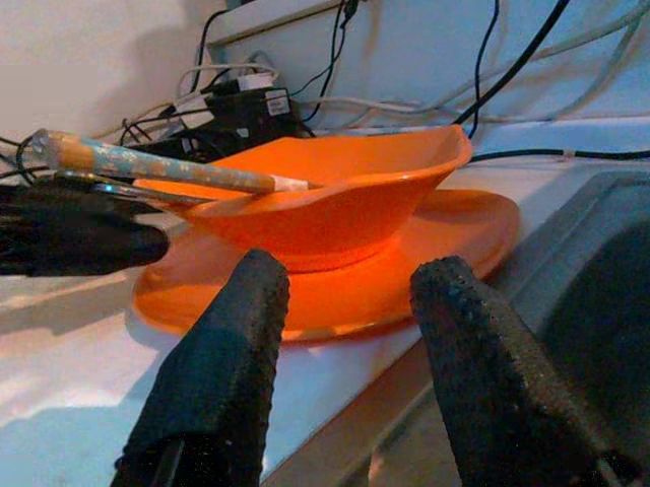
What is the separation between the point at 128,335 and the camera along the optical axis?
8.32 inches

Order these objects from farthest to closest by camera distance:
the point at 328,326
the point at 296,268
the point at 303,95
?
the point at 303,95, the point at 296,268, the point at 328,326

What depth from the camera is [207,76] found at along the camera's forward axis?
0.718 meters

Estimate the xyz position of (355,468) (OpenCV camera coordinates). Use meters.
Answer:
(0.009, 0.063, 0.110)

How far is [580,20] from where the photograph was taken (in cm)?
35.0

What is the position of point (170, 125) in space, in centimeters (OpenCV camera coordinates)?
(-25.6, -19.1, 68.0)

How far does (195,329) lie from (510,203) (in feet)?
0.702

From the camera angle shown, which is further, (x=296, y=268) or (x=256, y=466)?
(x=296, y=268)

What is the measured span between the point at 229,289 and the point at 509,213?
0.192 metres

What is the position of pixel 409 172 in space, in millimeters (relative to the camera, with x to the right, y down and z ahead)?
(35, -27, 165)

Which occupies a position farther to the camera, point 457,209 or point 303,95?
point 303,95

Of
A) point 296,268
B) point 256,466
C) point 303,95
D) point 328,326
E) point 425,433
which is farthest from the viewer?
point 303,95

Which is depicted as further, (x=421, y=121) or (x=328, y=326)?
(x=421, y=121)

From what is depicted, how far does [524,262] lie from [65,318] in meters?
0.265

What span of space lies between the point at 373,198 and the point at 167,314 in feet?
0.387

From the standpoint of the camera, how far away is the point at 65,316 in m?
0.248

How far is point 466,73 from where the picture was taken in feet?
1.426

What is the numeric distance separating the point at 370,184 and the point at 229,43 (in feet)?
2.188

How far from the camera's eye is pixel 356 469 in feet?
0.361

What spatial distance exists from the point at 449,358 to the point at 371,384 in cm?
6.4

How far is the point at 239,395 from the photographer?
61mm

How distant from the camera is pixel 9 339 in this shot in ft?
0.773

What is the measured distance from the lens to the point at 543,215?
0.269 metres
